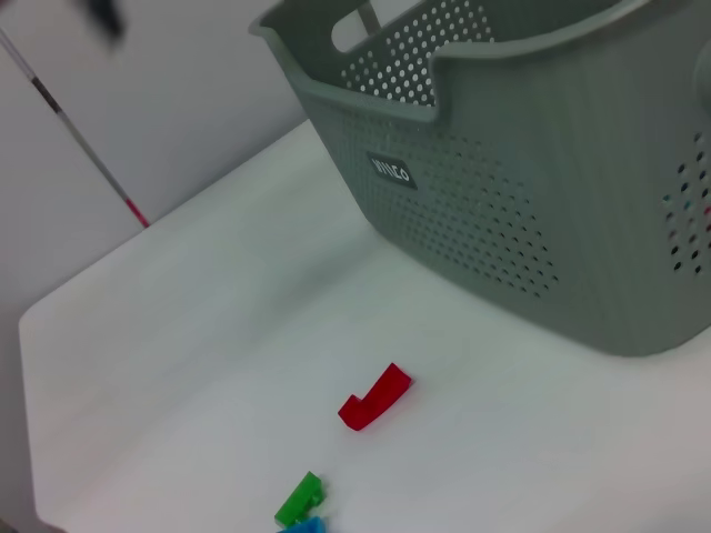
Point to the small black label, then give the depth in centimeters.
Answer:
(389,171), 44.8 centimeters

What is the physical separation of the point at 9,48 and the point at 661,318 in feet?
2.251

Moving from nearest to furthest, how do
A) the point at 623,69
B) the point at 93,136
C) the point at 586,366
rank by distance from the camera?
the point at 623,69 < the point at 586,366 < the point at 93,136

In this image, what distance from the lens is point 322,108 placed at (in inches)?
18.77

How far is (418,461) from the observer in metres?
0.385

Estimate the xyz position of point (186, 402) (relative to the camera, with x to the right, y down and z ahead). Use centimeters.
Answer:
(-13.8, 10.4, 52.9)

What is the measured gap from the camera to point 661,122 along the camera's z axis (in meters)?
0.287

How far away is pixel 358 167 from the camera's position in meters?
0.503

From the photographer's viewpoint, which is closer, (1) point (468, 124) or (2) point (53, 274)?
(1) point (468, 124)

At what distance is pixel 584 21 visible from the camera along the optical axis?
0.830ft

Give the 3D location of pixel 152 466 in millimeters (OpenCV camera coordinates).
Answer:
(-151, 142, 488)

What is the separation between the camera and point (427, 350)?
451 millimetres

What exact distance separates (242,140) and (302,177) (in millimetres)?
165

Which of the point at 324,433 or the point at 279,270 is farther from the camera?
the point at 279,270

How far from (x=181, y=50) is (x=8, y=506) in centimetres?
65.1

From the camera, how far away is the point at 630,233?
0.316m

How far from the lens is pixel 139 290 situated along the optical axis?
28.45 inches

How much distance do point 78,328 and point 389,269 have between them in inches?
14.66
